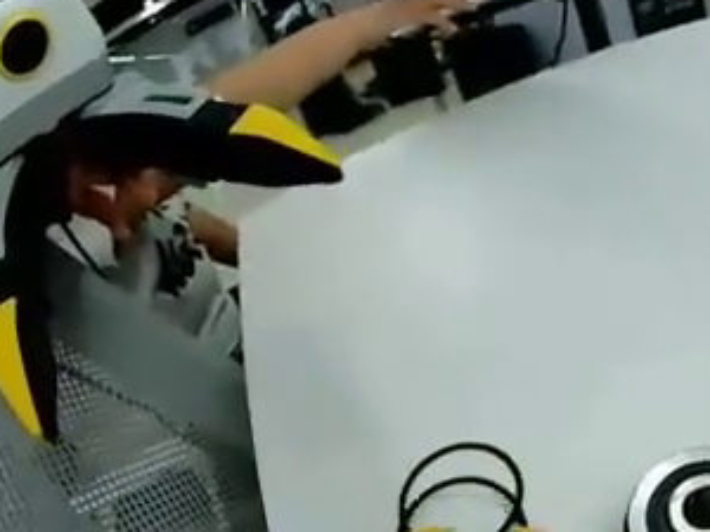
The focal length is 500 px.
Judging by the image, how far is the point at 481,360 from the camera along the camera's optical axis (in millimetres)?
196

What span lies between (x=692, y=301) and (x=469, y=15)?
1.470ft

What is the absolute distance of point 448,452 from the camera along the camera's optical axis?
0.166 meters

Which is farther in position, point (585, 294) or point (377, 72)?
point (377, 72)

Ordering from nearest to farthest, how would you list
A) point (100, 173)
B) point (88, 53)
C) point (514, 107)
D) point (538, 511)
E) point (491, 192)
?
point (538, 511), point (88, 53), point (100, 173), point (491, 192), point (514, 107)

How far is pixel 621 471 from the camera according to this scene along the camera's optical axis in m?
0.128

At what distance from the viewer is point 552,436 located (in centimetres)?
15.1

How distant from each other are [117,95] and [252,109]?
0.071m

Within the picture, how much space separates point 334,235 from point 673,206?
22.6cm

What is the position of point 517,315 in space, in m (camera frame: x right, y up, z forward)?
(0.070, -0.022, 0.208)

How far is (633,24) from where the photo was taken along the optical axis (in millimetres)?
1625

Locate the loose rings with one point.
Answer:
[460,497]

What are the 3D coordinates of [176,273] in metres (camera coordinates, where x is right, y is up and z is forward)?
(-0.249, -0.008, 0.663)

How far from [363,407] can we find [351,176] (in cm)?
28.5

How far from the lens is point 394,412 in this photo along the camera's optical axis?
19.4 centimetres

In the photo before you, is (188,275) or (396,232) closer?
(396,232)

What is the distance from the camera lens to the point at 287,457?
200 mm

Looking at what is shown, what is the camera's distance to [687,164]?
245 millimetres
